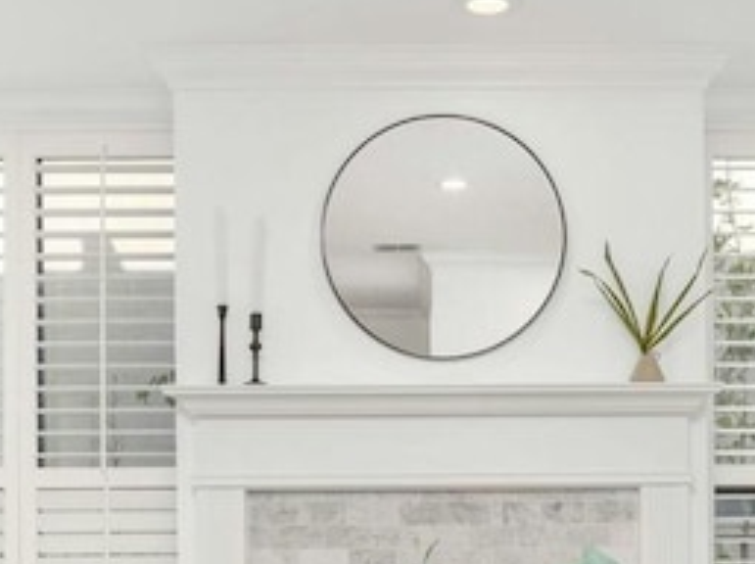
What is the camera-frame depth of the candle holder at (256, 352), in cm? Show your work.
Edges: (256, 310), (254, 385)
Real span parallel to the image plane ≈ 24.9 cm
Span in pixels = √((256 − 254)² + (385 − 310)²) = 75 px
Focal length ≈ 1260 px
Depth = focal length × real span / span in pixels = 1260 × 24.9 / 75 = 418.3 cm
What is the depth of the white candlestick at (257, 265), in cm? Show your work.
Edges: (259, 219), (256, 312)
Real span parallel to the image plane ≈ 31.8 cm
Span in pixels = √((259 − 256)² + (312 − 219)²) = 93 px
Depth = focal length × real span / span in pixels = 1260 × 31.8 / 93 = 430.8 cm
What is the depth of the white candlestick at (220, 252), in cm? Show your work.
Edges: (220, 211), (222, 304)
Real span parallel to the image plane ≈ 31.8 cm
Span in pixels = √((222 − 220)² + (304 − 211)²) = 93 px
Depth = focal length × real span / span in pixels = 1260 × 31.8 / 93 = 430.8 cm
